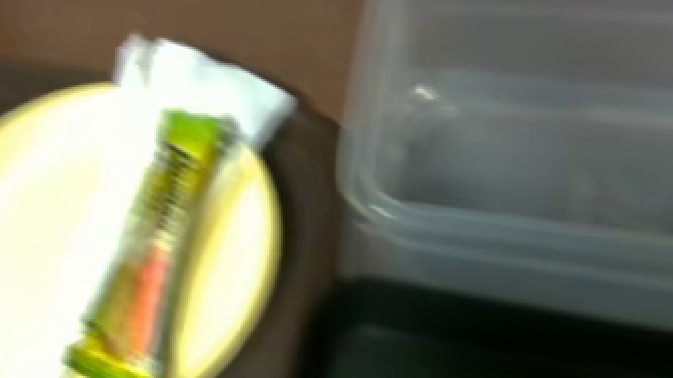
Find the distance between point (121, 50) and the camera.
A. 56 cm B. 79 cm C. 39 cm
C.
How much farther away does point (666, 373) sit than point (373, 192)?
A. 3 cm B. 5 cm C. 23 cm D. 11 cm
B.
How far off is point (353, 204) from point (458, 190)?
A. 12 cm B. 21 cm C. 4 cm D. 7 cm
A.
